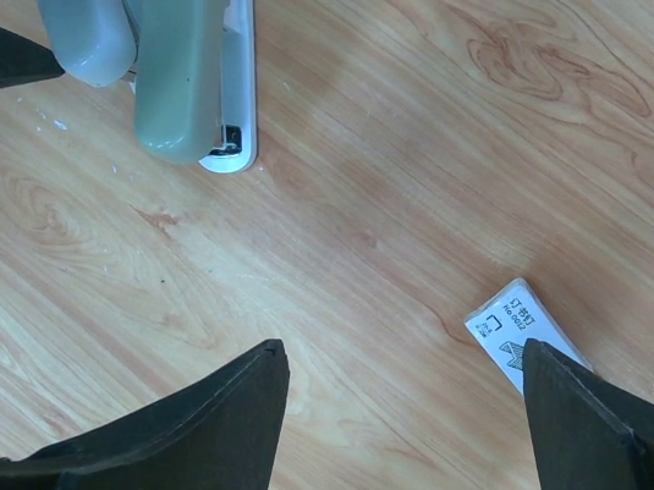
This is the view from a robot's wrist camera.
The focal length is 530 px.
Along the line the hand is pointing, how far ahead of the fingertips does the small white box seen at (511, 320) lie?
0.053m.
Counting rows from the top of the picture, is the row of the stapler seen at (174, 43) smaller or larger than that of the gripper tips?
The row number is smaller for the stapler seen at (174, 43).
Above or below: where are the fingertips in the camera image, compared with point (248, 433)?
In the camera image, the fingertips are above point (248, 433).
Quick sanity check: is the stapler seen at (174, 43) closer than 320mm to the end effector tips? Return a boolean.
true
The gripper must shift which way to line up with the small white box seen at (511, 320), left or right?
Should be right.
